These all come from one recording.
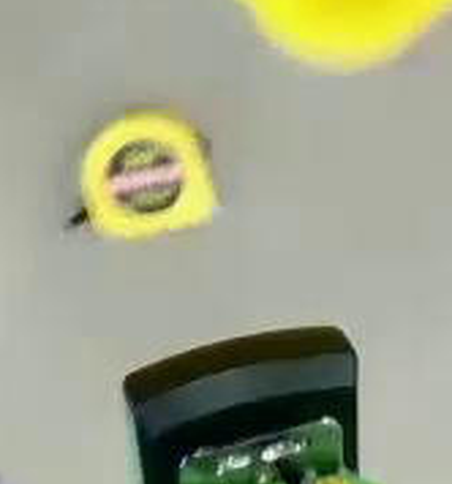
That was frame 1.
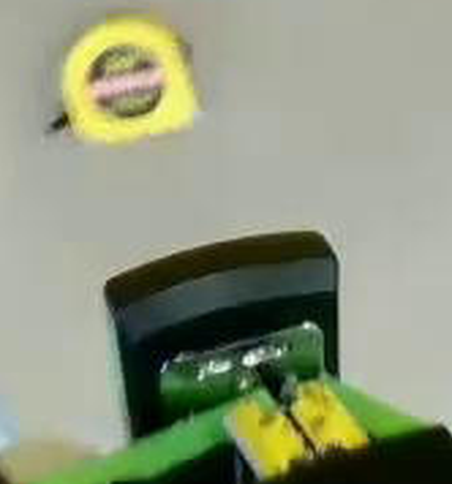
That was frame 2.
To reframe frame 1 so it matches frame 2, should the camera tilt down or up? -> Down.
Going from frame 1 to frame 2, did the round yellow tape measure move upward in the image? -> Yes.
